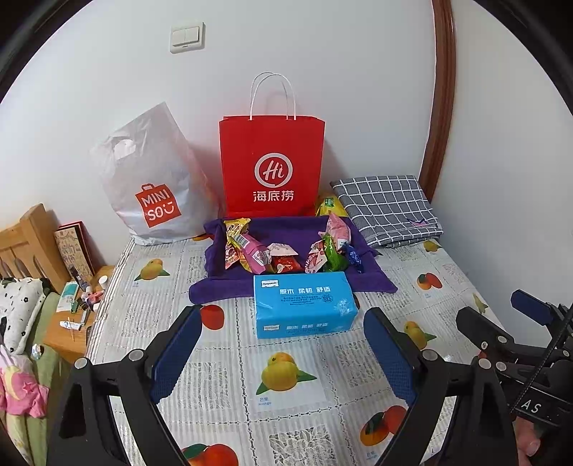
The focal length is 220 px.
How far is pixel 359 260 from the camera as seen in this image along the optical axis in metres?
0.414

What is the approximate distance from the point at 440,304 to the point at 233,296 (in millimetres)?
431

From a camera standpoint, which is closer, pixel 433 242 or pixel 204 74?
pixel 204 74

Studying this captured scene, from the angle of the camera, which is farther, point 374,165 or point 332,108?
point 374,165

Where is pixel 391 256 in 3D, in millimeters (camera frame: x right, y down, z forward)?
(267, 19, 493)

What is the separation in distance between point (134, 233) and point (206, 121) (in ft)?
1.081

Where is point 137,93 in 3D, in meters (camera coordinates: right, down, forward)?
(-0.355, -0.383, 0.349)

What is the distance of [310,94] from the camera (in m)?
0.450

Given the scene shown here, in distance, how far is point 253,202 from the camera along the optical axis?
1.681ft

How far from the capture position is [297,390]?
25.8cm

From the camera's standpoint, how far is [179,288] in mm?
389

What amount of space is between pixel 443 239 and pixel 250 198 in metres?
0.691

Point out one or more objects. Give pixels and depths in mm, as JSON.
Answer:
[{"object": "yellow packet", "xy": [328, 204], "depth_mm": 572}, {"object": "purple towel", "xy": [287, 229], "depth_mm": 542}, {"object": "folded grey checked cloth", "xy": [387, 208], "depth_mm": 583}, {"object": "white plastic shopping bag", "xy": [150, 179], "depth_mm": 377}, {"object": "red paper bag", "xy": [271, 165], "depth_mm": 457}, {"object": "blue tissue pack", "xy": [303, 305], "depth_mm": 309}]

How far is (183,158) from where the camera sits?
0.388 m

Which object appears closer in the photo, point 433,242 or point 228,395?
point 228,395

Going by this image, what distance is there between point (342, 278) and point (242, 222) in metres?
0.228

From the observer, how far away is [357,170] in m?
0.618

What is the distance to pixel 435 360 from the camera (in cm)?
6.1
